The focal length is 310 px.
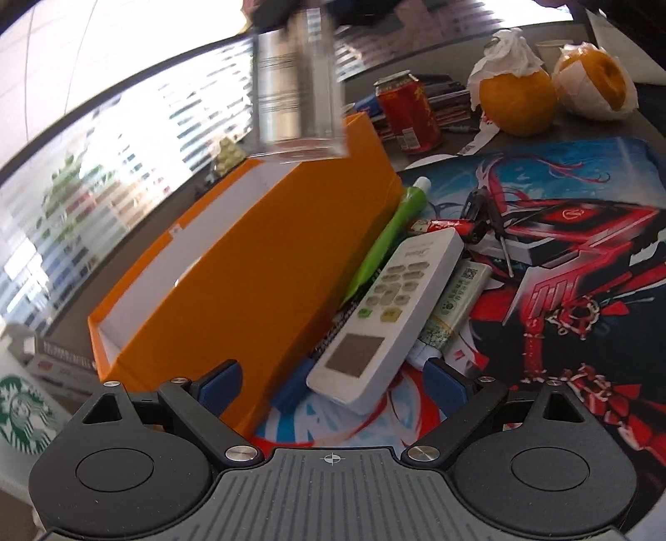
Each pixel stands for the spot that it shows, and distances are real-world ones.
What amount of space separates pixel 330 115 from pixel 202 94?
0.48 m

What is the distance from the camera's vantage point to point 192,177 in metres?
0.44

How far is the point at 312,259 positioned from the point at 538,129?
307 millimetres

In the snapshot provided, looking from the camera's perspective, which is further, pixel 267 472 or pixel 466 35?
pixel 466 35

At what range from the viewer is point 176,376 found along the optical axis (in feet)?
0.47

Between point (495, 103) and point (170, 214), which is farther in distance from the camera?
point (170, 214)

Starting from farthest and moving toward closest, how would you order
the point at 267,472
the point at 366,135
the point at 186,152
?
the point at 186,152 → the point at 366,135 → the point at 267,472

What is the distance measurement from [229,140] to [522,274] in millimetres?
503

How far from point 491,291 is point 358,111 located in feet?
1.60

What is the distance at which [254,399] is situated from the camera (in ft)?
0.60

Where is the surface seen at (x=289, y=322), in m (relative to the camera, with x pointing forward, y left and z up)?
(0.199, 0.029, -0.023)

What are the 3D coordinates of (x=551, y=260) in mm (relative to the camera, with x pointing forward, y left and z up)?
(165, -140, 18)

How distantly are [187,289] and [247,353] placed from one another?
53mm

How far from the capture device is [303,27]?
4.25 inches

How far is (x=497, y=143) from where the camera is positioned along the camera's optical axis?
0.31m

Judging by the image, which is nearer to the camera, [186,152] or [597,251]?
[597,251]

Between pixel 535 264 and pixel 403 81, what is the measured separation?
28.8 centimetres

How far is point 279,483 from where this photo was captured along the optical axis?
4.8cm

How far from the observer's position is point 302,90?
11.8cm

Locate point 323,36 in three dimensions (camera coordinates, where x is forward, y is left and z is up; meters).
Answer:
(0.111, 0.005, 0.118)

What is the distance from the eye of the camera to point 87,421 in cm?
6.0

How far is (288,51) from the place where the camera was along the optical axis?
11.2 cm

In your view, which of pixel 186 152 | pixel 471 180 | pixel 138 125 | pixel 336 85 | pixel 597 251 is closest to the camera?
pixel 336 85
